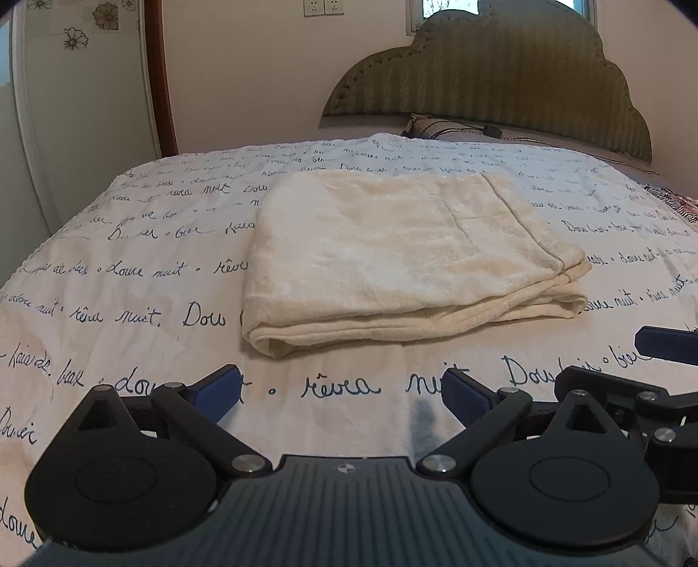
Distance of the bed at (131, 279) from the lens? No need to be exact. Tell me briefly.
10 inches, roughly.
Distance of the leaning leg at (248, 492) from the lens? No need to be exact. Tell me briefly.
I don't see any leaning leg in this image.
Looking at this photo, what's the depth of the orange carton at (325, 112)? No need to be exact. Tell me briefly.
The camera can't see the orange carton from here.
